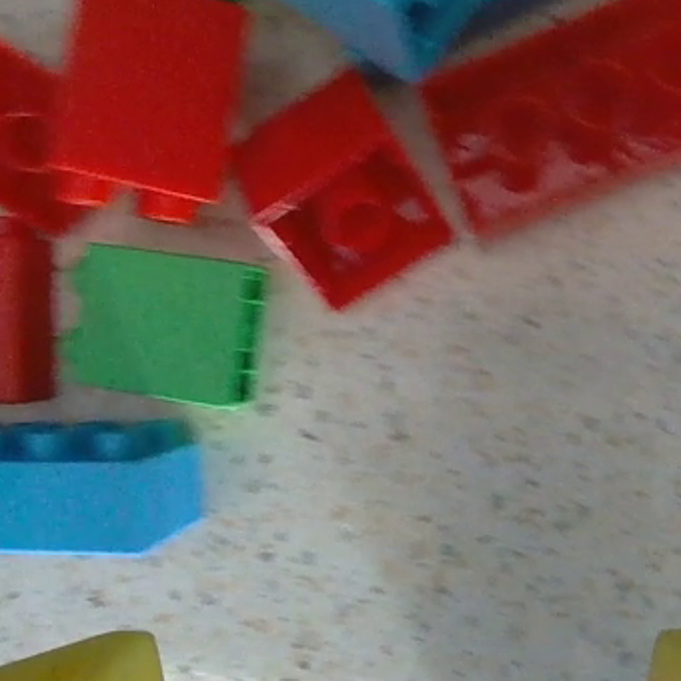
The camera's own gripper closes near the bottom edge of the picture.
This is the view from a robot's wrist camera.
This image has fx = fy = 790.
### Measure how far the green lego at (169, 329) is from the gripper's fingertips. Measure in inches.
4.0 in

